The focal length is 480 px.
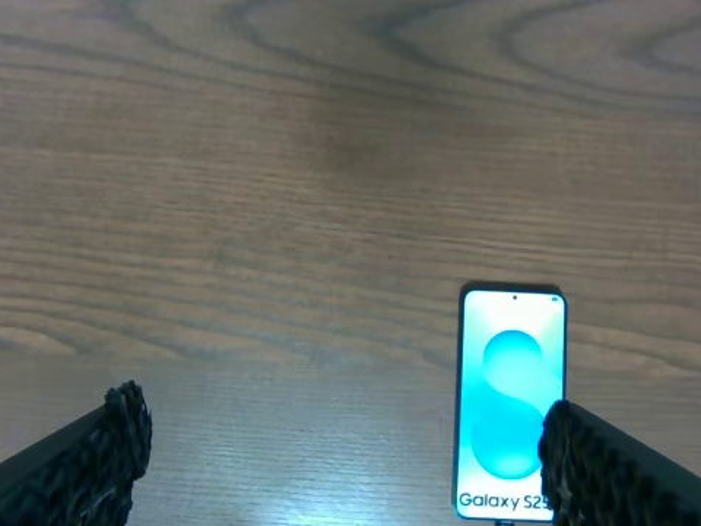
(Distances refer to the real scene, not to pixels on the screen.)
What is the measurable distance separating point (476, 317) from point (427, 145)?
0.13m

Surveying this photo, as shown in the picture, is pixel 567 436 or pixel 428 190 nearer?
pixel 567 436

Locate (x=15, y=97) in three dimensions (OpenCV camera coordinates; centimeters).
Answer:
(-24.1, -11.9, 33.5)

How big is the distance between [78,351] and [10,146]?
0.504 feet

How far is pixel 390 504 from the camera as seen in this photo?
326 millimetres

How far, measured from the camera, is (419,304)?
0.34 m

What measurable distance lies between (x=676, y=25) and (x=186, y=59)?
375 millimetres

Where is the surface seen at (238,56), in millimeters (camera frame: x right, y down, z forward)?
(-82, -152, 346)

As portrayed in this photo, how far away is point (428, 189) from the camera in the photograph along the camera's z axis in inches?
13.61

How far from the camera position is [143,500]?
0.32 meters

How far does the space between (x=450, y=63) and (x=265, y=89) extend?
13.9cm

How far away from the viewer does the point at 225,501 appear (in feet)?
1.05

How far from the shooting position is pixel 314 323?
13.13 inches

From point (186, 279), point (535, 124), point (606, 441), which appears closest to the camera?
point (606, 441)

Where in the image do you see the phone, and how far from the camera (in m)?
(513, 402), 0.328 m

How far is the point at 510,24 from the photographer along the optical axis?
0.36 metres

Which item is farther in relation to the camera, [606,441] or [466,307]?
[466,307]

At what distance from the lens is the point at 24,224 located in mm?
328
